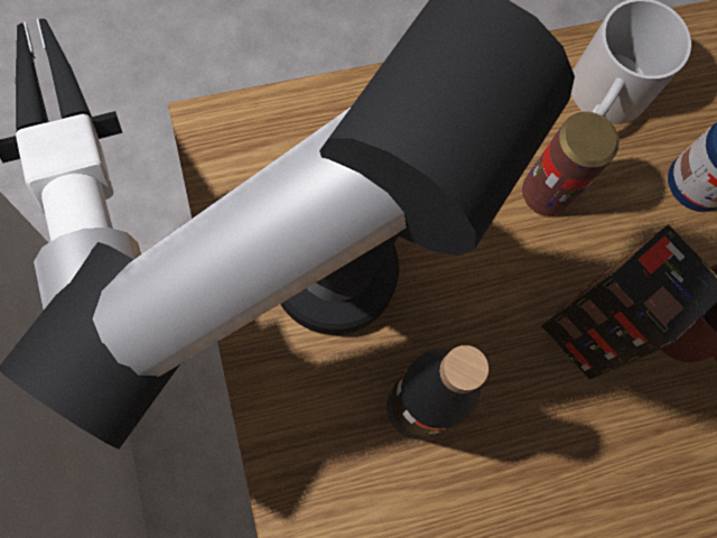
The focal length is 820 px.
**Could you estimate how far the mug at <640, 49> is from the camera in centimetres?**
86.6

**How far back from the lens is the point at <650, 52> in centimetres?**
85.7

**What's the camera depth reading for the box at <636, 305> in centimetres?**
62.3

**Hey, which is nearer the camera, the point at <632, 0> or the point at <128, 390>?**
point at <128, 390>

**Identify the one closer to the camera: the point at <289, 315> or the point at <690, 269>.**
point at <690, 269>

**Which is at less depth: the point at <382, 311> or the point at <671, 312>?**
point at <671, 312>

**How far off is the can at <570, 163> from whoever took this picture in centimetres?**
71.6

